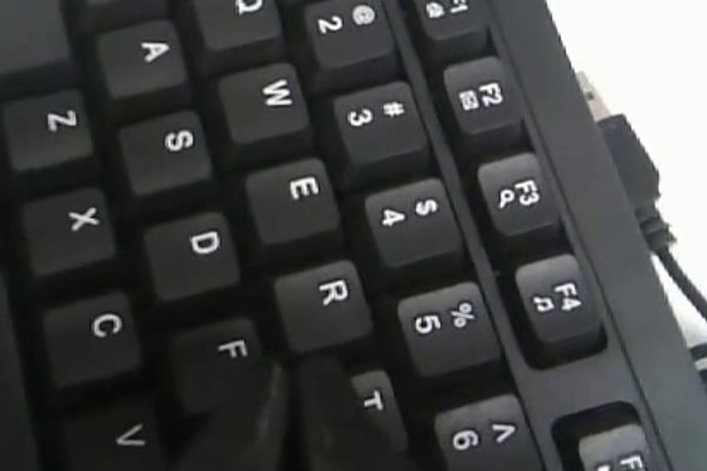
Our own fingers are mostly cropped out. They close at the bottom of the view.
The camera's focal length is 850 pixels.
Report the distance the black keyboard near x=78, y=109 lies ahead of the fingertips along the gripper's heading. 0.047 m
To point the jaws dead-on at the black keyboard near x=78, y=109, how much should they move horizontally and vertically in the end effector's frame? 0.037 m left / 0.041 m up
